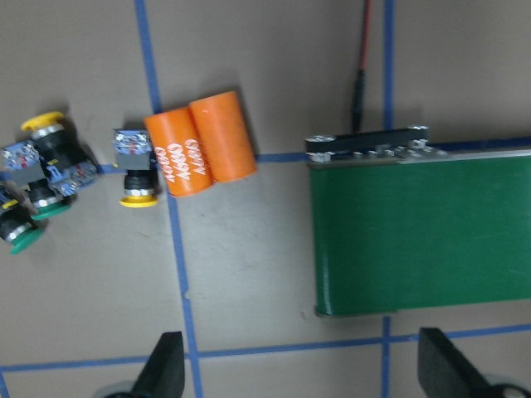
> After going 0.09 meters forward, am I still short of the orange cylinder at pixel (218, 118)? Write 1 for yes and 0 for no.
1
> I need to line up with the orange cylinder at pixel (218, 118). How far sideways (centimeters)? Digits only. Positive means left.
6.0
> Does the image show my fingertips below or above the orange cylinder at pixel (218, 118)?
below
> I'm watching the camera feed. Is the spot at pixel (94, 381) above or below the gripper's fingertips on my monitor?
below
